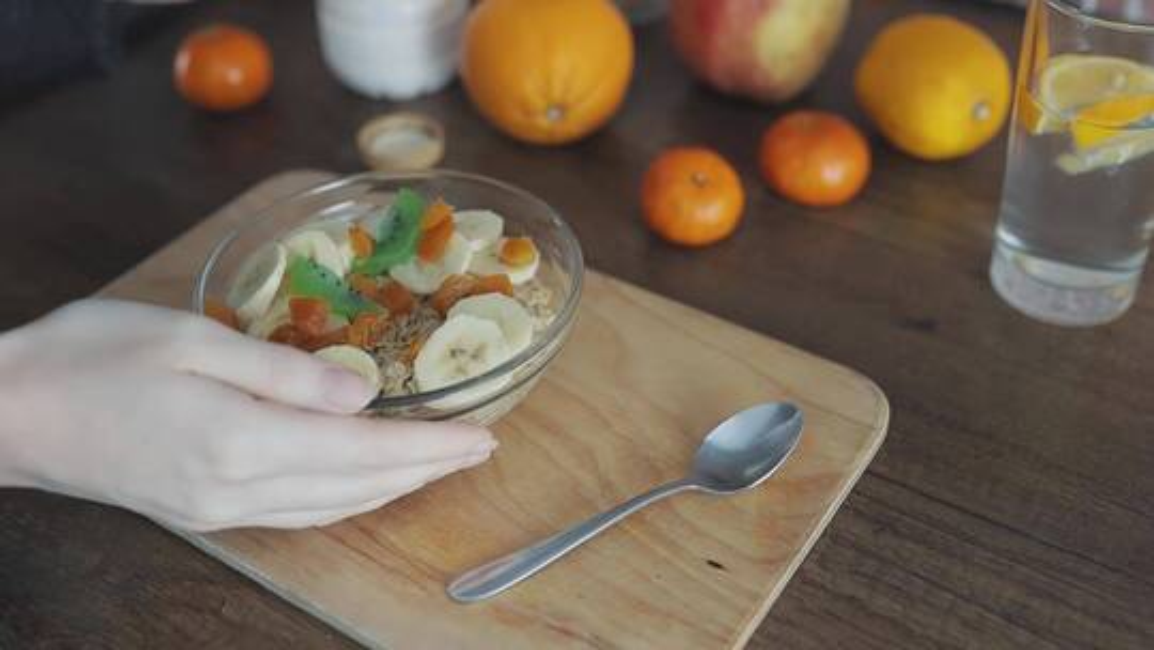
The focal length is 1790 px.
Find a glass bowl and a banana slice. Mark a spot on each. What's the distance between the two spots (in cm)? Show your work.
Glass bowl: pixel (458, 195), depth ~ 75.3 cm
Banana slice: pixel (458, 351), depth ~ 65.5 cm
Difference across the image ~ 6.5 cm
Depth difference = 75.3 - 65.5 = 9.8 cm
Total distance = sqrt(difference across the image**2 + depth difference**2) = sqrt(6.5**2 + 9.8**2) = 11.8 cm
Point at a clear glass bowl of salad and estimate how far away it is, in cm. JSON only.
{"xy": [407, 287], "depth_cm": 69.6}
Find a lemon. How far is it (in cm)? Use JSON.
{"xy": [934, 86], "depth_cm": 80.1}
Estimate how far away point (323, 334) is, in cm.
66.0
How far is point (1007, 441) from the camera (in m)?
0.682
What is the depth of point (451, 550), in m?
0.642
